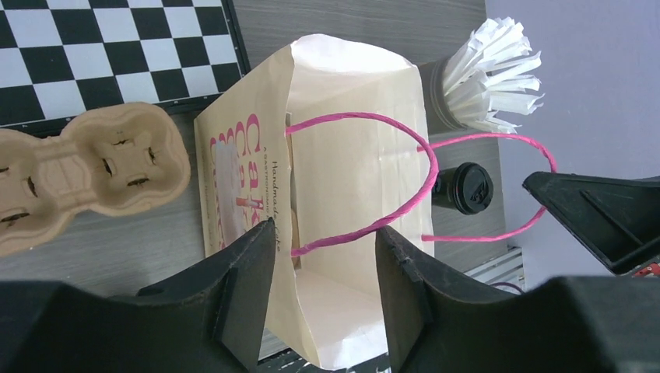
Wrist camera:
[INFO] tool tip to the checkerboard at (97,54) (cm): 36.4
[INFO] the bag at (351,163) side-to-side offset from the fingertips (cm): right by 2.5
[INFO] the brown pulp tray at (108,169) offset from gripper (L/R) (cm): left by 23.2
